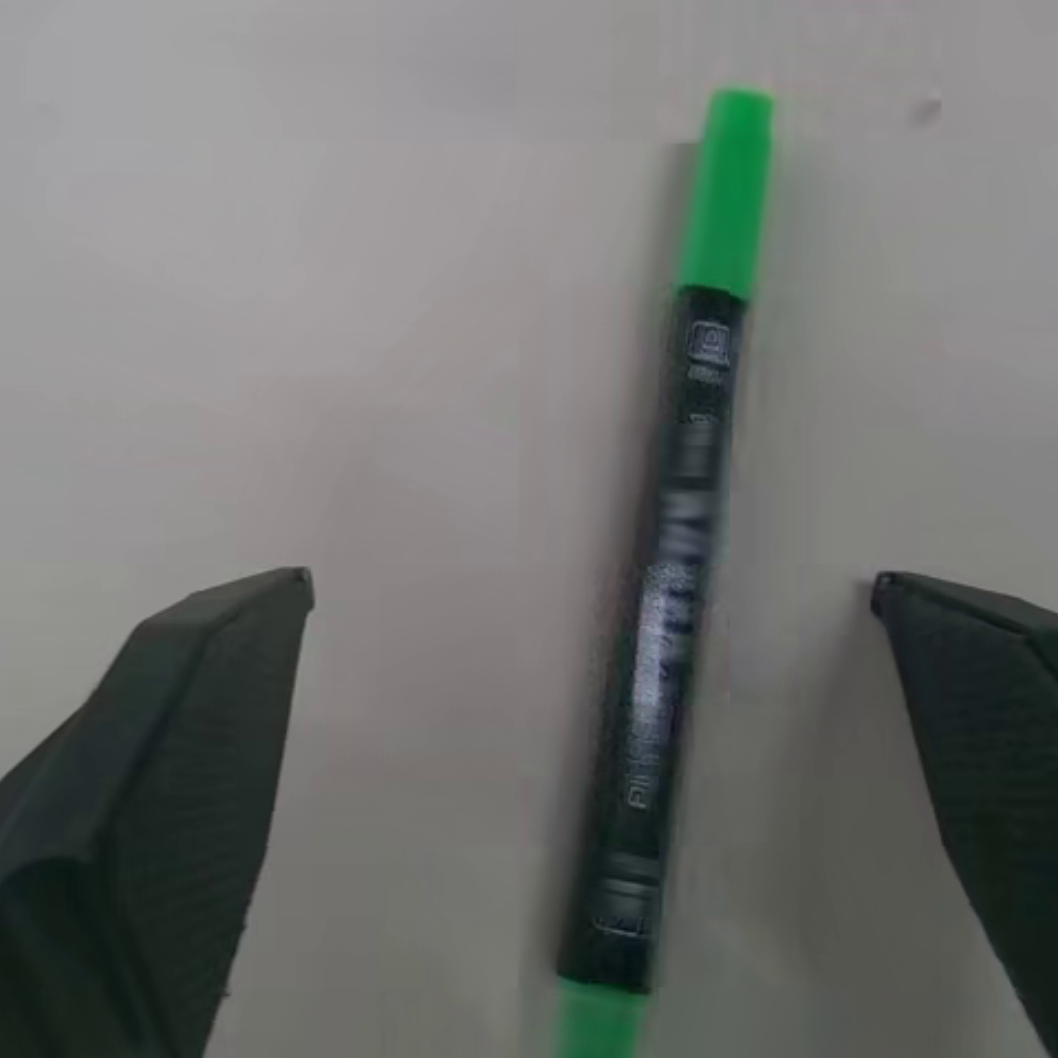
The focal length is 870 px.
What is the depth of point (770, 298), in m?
0.13
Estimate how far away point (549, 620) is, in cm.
12.3
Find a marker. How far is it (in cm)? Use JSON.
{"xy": [675, 578], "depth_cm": 11.0}
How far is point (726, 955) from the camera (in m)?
0.11
